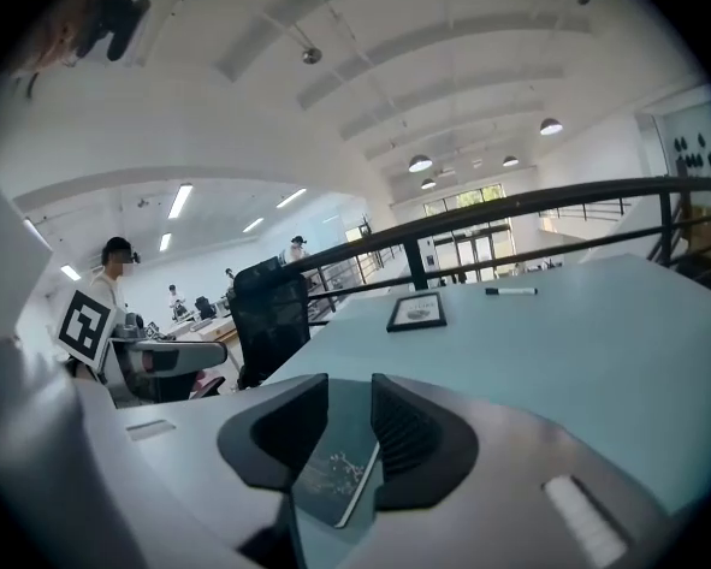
<question>Between the spot at column 262, row 393 and the spot at column 272, row 176, which is further from where the shot was taken?
(A) the spot at column 272, row 176
(B) the spot at column 262, row 393</question>
<answer>(A) the spot at column 272, row 176</answer>
<question>I need to know which is nearer the camera, the spot at column 345, row 237 or the spot at column 212, row 140.
(A) the spot at column 212, row 140
(B) the spot at column 345, row 237</question>
<answer>(A) the spot at column 212, row 140</answer>
<question>Verify: the spot at column 350, row 156 has smaller depth from the camera than the spot at column 365, row 230.
(A) Yes
(B) No</question>
<answer>(A) Yes</answer>
<question>Looking at this photo, what's the depth of the spot at column 267, row 237?
(A) 28.3 feet
(B) 18.3 feet
(C) 11.9 feet
(D) 7.7 feet</question>
<answer>(B) 18.3 feet</answer>
<question>Could you work out the distance between the spot at column 365, row 230 and the spot at column 345, row 237?
(A) 1.9 feet
(B) 1.0 feet</question>
<answer>(A) 1.9 feet</answer>
<question>Let me check the distance from the spot at column 262, row 393 to the spot at column 350, row 156.
(A) 16.8 feet
(B) 28.8 feet</question>
<answer>(A) 16.8 feet</answer>
